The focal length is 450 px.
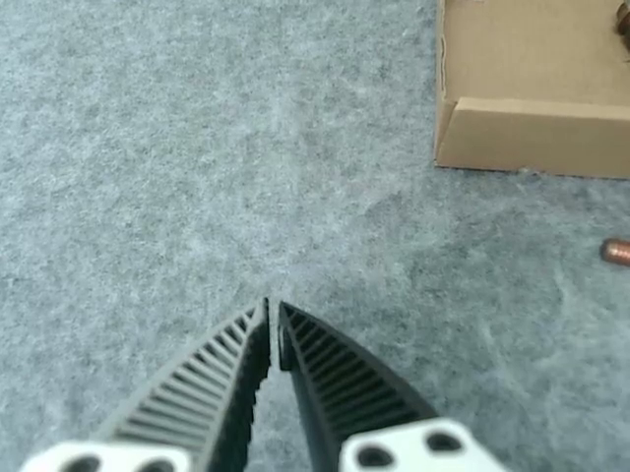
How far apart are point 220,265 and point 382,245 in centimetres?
6.8

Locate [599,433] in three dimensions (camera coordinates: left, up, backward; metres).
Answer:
(-0.103, -0.069, -0.155)

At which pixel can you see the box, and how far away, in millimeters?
(536,133), 167 millimeters

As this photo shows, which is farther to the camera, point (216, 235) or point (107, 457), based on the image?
point (216, 235)

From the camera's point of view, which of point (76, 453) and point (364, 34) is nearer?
point (76, 453)

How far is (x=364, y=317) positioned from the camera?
170mm

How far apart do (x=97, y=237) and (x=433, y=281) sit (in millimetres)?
146

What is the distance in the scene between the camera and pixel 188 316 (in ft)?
0.59

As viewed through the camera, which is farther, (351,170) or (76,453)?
(351,170)

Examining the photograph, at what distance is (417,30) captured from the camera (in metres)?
0.23

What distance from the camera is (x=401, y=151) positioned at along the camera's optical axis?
0.673ft

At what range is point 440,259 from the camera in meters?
0.18

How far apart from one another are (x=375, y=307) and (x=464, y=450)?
0.328 ft

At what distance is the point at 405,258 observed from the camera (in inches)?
7.10

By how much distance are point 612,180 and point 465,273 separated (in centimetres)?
7.7

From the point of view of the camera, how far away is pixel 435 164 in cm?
19.8

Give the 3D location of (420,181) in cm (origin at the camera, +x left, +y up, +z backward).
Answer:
(-5.0, 2.4, -19.6)

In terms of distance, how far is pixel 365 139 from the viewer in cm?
20.9
